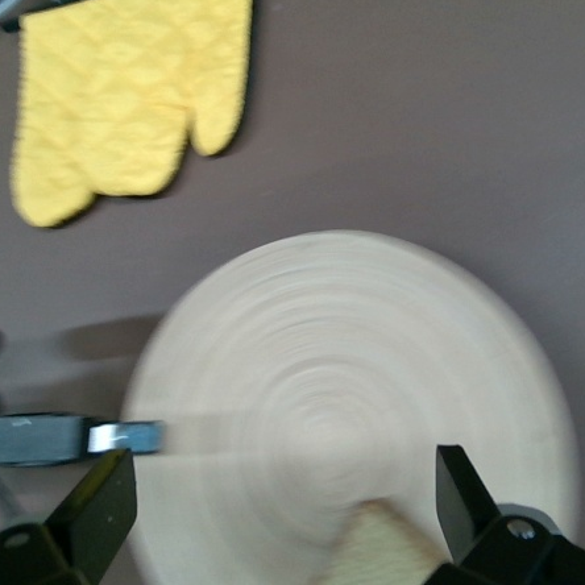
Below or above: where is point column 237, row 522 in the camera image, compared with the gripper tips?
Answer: below
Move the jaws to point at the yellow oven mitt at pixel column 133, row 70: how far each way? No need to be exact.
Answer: 6 inches left, then 8 inches up
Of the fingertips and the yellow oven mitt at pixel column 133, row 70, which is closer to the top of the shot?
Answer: the yellow oven mitt at pixel column 133, row 70
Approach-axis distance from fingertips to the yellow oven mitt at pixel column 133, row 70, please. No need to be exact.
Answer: 13 inches
